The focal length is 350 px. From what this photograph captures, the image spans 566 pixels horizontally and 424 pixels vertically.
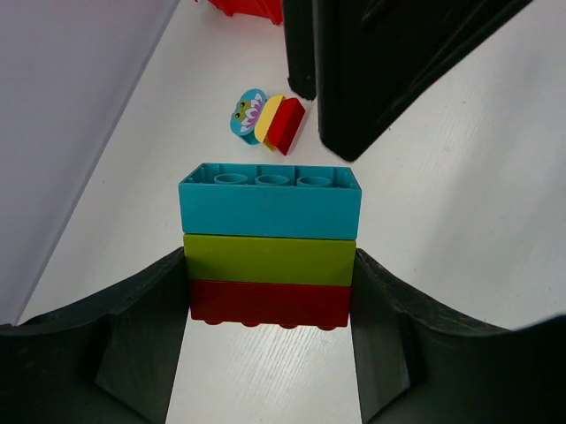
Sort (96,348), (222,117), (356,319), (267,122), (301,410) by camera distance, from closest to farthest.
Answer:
(96,348), (356,319), (301,410), (267,122), (222,117)

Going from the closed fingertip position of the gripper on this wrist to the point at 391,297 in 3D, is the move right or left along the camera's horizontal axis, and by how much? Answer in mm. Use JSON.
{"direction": "right", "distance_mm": 35}

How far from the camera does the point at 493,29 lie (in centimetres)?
7.9

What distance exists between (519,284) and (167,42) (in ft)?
1.91

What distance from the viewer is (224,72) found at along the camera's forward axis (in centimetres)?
49.5

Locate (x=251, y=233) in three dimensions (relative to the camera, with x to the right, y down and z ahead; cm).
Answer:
(-1.0, 0.6, 12.3)

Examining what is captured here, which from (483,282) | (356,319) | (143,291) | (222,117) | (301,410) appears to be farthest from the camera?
(222,117)

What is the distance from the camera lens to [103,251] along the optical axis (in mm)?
516

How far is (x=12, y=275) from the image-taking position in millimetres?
559

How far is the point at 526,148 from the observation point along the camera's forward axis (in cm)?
32.6

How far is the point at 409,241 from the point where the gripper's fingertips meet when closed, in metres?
0.24

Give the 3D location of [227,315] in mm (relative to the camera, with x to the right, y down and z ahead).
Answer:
(-21, 39, 137)

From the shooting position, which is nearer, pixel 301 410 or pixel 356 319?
pixel 356 319

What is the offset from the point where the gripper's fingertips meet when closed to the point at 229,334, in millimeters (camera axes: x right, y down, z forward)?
(-54, 121, 259)

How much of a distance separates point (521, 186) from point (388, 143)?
13.3cm

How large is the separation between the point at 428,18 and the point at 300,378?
359 millimetres

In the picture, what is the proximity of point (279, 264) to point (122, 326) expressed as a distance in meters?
0.06

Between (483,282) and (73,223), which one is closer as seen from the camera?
(483,282)

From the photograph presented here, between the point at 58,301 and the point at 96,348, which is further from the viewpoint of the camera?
the point at 58,301

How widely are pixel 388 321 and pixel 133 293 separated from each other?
6.8 centimetres

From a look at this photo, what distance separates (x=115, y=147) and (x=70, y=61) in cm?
13.5

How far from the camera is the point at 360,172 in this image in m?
0.39

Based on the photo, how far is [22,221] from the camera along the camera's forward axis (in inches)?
21.17

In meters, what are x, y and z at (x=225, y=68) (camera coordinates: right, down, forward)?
(-0.078, -0.215, 0.496)

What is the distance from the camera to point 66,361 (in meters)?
0.06

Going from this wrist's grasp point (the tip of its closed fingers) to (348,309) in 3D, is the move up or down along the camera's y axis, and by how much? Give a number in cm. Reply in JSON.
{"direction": "down", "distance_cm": 1.8}

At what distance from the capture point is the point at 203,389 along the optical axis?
1.336 feet
